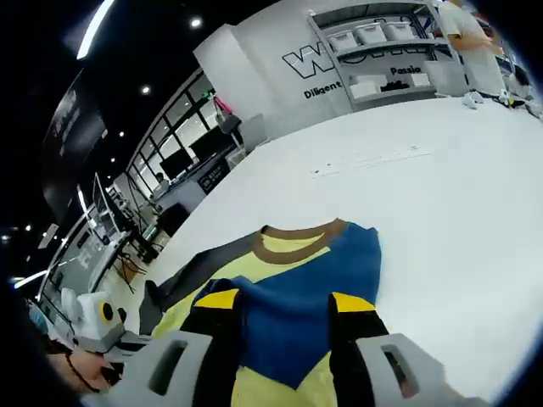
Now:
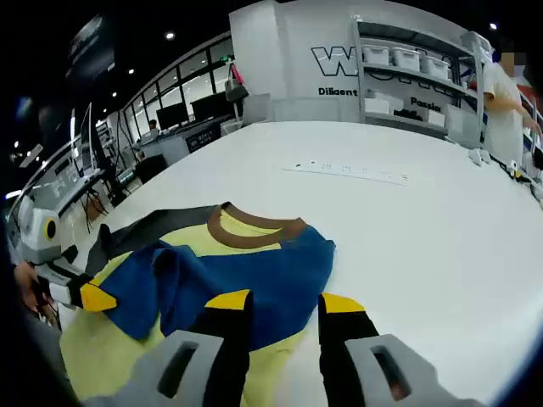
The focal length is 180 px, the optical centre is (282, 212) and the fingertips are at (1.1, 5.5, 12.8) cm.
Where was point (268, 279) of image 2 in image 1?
[325, 283]
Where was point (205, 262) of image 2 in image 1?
[263, 285]
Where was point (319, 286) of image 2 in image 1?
[374, 275]
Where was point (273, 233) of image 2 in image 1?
[318, 240]
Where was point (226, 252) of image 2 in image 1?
[279, 270]
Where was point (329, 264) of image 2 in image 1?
[378, 251]
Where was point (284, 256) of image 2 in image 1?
[334, 257]
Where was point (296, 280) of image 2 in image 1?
[353, 274]
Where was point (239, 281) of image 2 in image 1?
[301, 292]
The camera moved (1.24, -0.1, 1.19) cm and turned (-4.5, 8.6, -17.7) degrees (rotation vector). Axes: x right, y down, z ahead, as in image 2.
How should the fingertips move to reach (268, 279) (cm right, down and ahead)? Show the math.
In image 1: (325, 283)
Lens distortion: too large to triangulate
Estimated depth ≈ 15.9 cm
Right of the camera ≈ -1.3 cm
Down from the camera ≈ 6.3 cm
From the fingertips = (right, down, depth) - fingertips = (-1.3, 6.3, 15.9) - (1.1, 5.5, 12.8) = (-2.4, 0.8, 3.1) cm
Between the fingers? no
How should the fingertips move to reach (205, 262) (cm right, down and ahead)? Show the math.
In image 1: (263, 285)
Lens distortion: too large to triangulate
Estimated depth ≈ 18.1 cm
Right of the camera ≈ -8.6 cm
Down from the camera ≈ 5.6 cm
From the fingertips = (right, down, depth) - fingertips = (-8.6, 5.6, 18.1) - (1.1, 5.5, 12.8) = (-9.7, 0.1, 5.3) cm
Between the fingers? no
